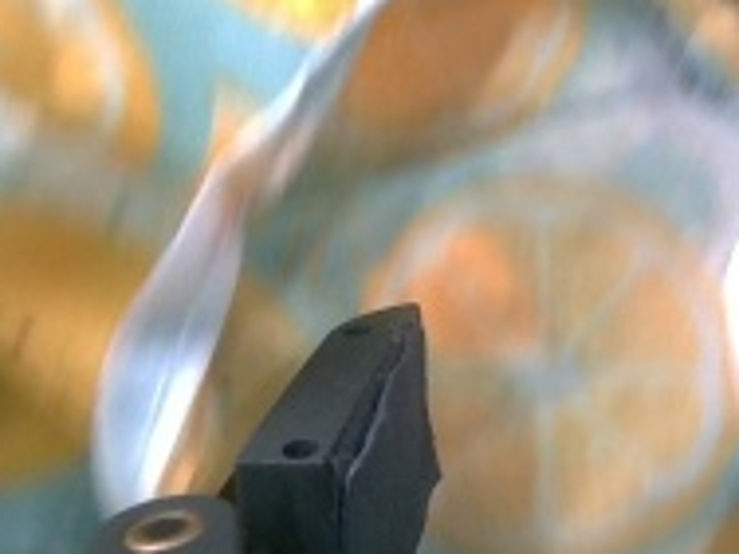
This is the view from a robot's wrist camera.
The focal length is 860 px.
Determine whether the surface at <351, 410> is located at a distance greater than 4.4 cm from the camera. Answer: Yes
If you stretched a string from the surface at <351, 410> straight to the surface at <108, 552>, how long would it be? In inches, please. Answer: About 0.9 in
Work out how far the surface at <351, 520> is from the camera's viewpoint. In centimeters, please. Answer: About 7.3 cm
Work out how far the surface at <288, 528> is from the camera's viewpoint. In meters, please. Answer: About 0.073 m
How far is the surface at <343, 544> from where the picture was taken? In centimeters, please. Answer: About 7.2 cm
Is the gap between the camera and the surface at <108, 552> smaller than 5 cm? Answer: No
